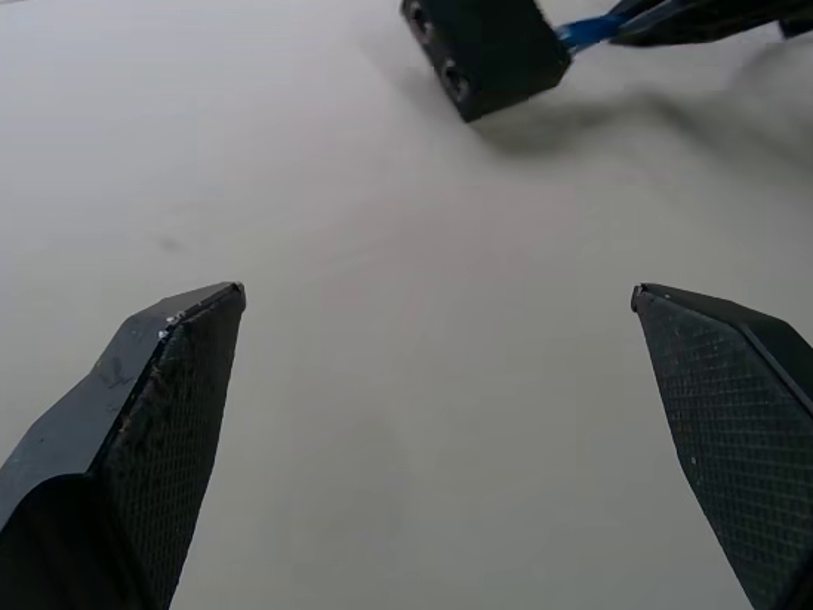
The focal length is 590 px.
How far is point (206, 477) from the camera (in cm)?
8.3
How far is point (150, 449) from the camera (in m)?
0.07
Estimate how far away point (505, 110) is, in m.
0.25
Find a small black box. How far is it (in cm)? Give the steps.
Pixel: (483, 33)
Endpoints: (431, 62), (534, 4)
Size in pixels = sqrt((534 - 431)^2 + (62 - 4)^2) = 118 px
Real size ≈ 4.7 cm
Depth = focal length * real size / size in pixels = 590 * 4.7 / 118 = 23.5 cm
